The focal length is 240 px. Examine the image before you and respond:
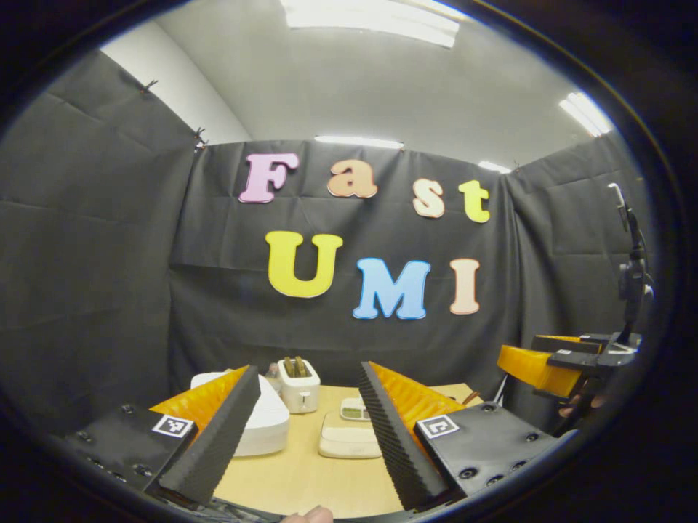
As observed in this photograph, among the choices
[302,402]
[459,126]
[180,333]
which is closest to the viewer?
[302,402]

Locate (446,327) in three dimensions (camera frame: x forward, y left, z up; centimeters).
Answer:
(92.0, -43.5, -32.1)

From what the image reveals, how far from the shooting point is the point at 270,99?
1963 millimetres

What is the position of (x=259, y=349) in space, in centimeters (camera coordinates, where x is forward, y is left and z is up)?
(84.4, 35.5, -41.8)

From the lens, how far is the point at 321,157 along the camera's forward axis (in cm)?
95.7

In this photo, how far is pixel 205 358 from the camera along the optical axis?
32.10 inches

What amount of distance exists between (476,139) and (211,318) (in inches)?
130.37

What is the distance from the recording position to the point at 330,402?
75.2cm

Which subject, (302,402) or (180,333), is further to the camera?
(180,333)

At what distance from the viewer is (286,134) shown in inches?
102.44

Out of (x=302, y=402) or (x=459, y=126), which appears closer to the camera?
(x=302, y=402)

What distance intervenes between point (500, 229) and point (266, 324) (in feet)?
3.936

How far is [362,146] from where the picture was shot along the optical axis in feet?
3.091

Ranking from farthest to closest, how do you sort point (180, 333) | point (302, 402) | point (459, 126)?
point (459, 126)
point (180, 333)
point (302, 402)

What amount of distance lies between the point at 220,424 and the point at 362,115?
297.0 cm

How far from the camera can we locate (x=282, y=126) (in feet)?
7.996

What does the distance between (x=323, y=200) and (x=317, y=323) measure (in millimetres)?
570

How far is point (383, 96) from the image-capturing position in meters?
1.889

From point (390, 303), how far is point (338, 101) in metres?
2.501

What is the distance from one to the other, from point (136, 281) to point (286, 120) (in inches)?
107.02

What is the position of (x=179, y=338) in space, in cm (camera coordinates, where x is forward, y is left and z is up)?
(81.4, 77.3, -41.4)

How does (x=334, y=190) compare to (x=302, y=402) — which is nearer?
(x=302, y=402)

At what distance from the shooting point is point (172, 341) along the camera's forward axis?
0.809 metres
